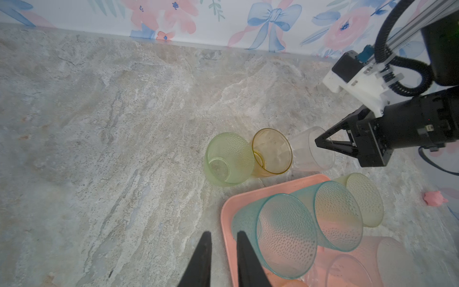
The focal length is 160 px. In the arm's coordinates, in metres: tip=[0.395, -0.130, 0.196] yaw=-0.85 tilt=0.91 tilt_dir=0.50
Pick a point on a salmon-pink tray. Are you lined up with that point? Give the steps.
Salmon-pink tray: at (239, 200)
Where the gripper would land, going straight down: (192, 229)
Gap right in the picture ≈ 0.079 m
Gap up in the picture ≈ 0.042 m
Picture right, in the arm's axes = (cos(yaw), sin(yaw)) = (cos(-0.85), sin(-0.85)) = (0.660, -0.751)
Picture up, in the arm's axes = (-sin(yaw), cos(yaw)) = (0.751, 0.660)
Move = gap right × picture right + gap up × picture up = 0.079 × (0.660, -0.751) + 0.042 × (0.751, 0.660) = (0.084, -0.032) m
Target = tip + move = (0.395, -0.130) + (0.084, -0.032) = (0.479, -0.162) m
Distance to move = √(0.084² + (-0.032)²) = 0.090 m
Lined up (within 0.02 m)? 0.090 ≥ 0.02, so no
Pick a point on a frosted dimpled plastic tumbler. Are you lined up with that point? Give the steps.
Frosted dimpled plastic tumbler: at (329, 200)
Where the gripper would land, going straight down: (192, 229)
Gap right in the picture ≈ 0.164 m
Gap up in the picture ≈ 0.033 m
Picture right, in the arm's axes = (cos(yaw), sin(yaw)) = (cos(-0.85), sin(-0.85)) = (0.660, -0.751)
Picture up, in the arm's axes = (-sin(yaw), cos(yaw)) = (0.751, 0.660)
Move = gap right × picture right + gap up × picture up = 0.164 × (0.660, -0.751) + 0.033 × (0.751, 0.660) = (0.133, -0.101) m
Target = tip + move = (0.395, -0.130) + (0.133, -0.101) = (0.528, -0.231) m
Distance to move = √(0.133² + (-0.101)²) = 0.167 m
Lined up (within 0.02 m)? 0.167 ≥ 0.02, so no
